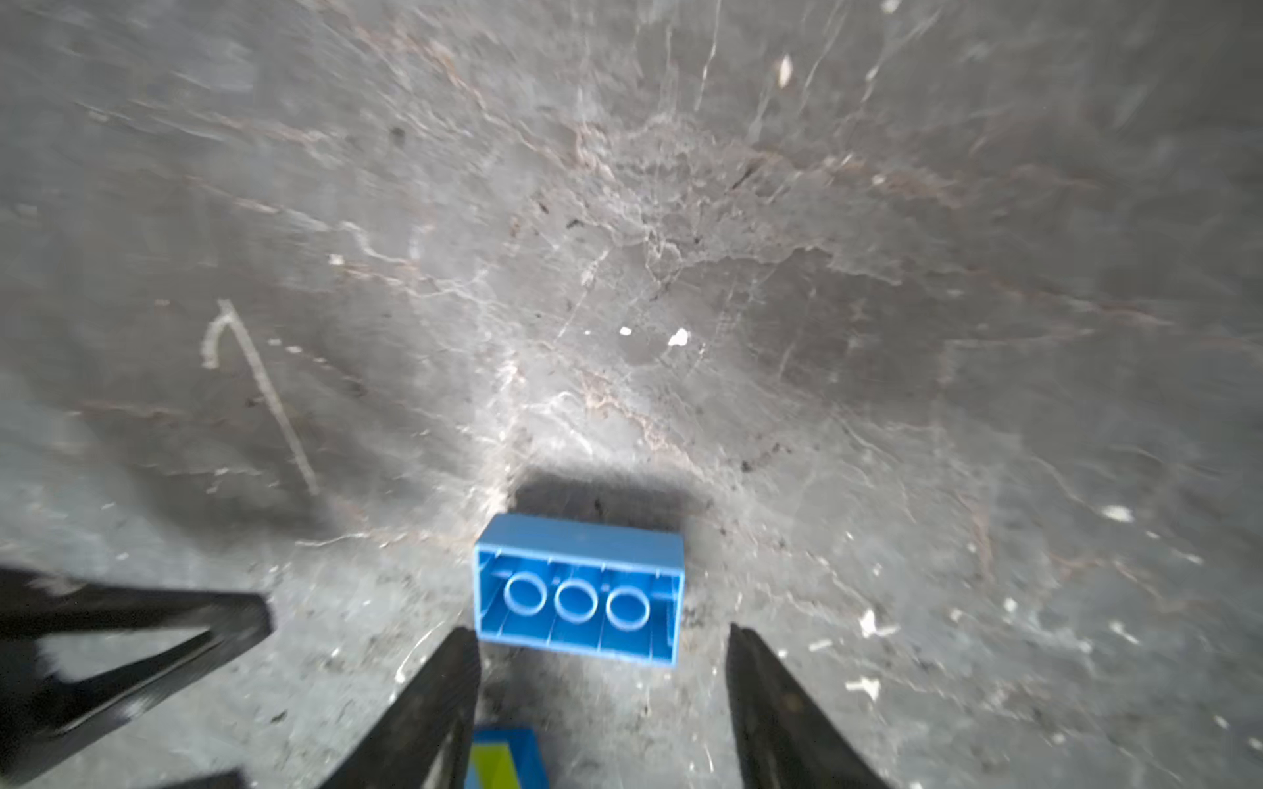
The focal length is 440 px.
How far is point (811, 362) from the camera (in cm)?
13.0
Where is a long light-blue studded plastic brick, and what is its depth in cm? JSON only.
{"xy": [576, 587], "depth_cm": 13.9}
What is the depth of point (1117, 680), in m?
0.144
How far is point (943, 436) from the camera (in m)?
0.131
